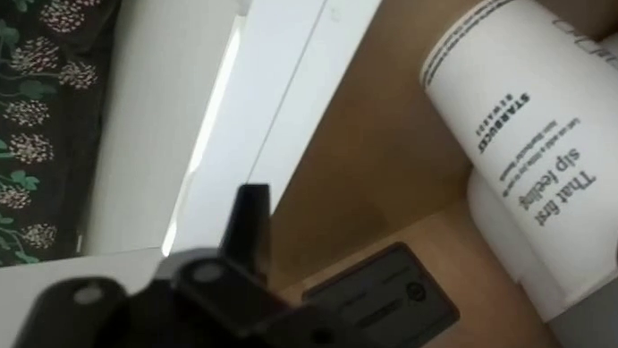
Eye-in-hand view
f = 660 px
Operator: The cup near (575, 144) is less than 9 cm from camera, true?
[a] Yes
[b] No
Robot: b
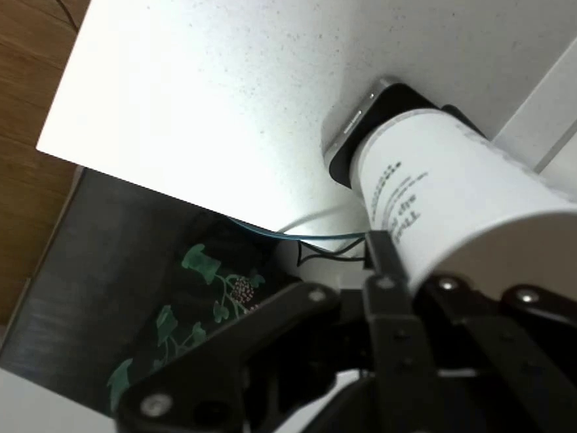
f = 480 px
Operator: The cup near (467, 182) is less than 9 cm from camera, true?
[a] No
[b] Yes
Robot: a
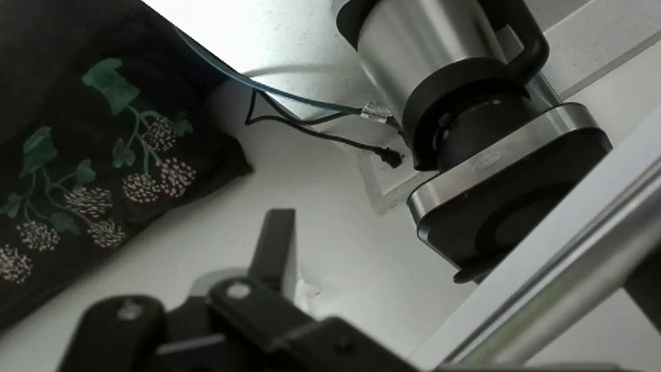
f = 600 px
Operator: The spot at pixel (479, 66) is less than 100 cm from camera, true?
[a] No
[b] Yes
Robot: b
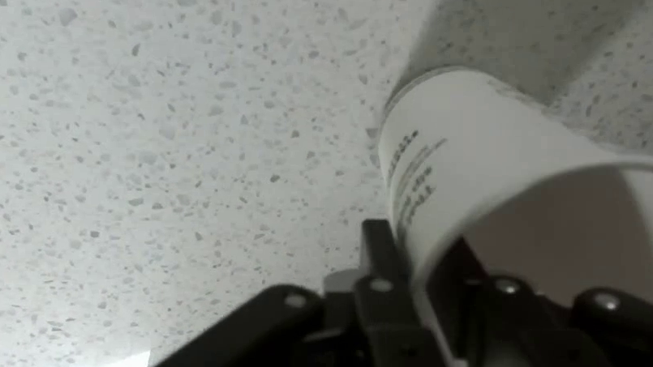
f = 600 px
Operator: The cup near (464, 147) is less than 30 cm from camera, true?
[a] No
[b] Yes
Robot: b
